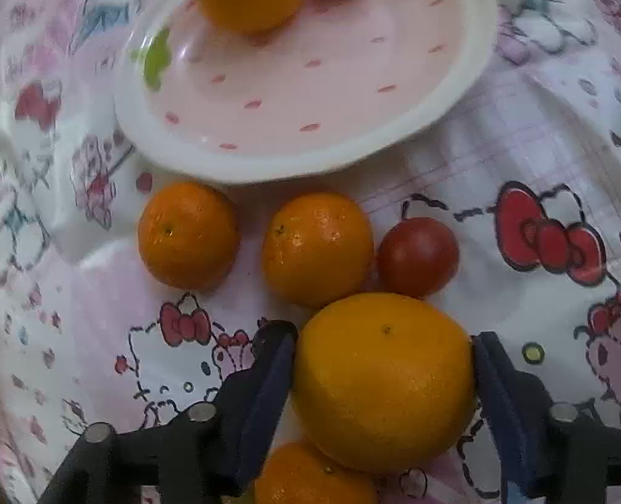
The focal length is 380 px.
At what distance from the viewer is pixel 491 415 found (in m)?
0.08

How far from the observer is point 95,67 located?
0.631 feet

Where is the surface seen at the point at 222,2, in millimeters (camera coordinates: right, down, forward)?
(-51, -123, 158)

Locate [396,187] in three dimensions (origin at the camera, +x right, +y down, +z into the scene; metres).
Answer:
(0.036, -0.027, 0.154)

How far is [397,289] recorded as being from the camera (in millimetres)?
133

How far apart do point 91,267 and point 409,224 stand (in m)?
0.15

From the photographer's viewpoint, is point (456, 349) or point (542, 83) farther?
point (542, 83)

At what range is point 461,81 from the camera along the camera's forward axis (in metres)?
0.13

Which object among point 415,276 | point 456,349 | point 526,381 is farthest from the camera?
point 415,276

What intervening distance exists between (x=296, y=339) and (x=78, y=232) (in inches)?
5.19

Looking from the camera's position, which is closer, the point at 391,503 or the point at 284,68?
the point at 391,503

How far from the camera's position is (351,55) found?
0.17 m

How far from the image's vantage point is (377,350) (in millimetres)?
104

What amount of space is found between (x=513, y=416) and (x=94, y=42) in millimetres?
294

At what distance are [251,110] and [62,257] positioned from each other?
0.13 metres

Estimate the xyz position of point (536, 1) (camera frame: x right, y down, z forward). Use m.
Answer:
(0.116, -0.140, 0.146)

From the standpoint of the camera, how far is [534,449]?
6.0 cm

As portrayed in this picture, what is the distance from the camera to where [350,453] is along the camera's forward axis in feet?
0.33

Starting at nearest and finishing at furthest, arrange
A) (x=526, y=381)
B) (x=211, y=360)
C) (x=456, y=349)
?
(x=526, y=381), (x=456, y=349), (x=211, y=360)

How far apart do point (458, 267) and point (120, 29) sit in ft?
0.82

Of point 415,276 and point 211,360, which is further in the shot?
point 211,360

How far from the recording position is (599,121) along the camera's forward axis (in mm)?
126
